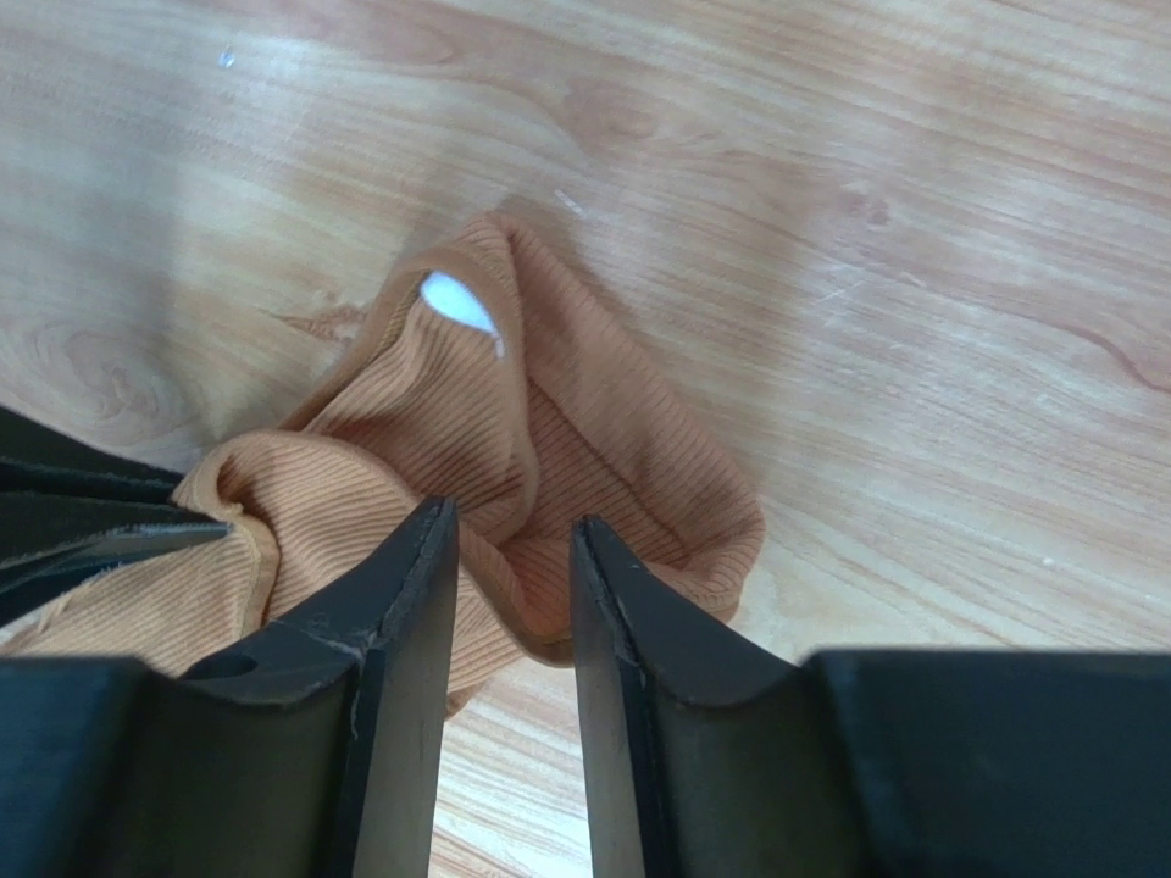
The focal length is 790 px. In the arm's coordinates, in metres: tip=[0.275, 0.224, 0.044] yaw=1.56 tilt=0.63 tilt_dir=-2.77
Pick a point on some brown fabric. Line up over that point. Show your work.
Brown fabric: at (537, 428)
Where the gripper would land: (537, 488)
Gap right in the image ≈ -0.001 m
Gap up in the image ≈ 0.012 m
Image right, in the arm's axes = (cos(yaw), sin(yaw)) = (cos(1.56), sin(1.56)) = (0.011, 1.000)
Image up, in the arm's axes = (-sin(yaw), cos(yaw)) = (-1.000, 0.011)
Move = gap right * image right + gap up * image up = -0.001 * (0.011, 1.000) + 0.012 * (-1.000, 0.011) = (-0.012, -0.001) m
New position = tip + move = (0.275, 0.224) + (-0.012, -0.001) = (0.263, 0.223) m
Length of the move = sqrt((-0.012)^2 + (-0.001)^2) = 0.012 m
Lined up already (within 0.02 m)? 0.012 < 0.02, so yes
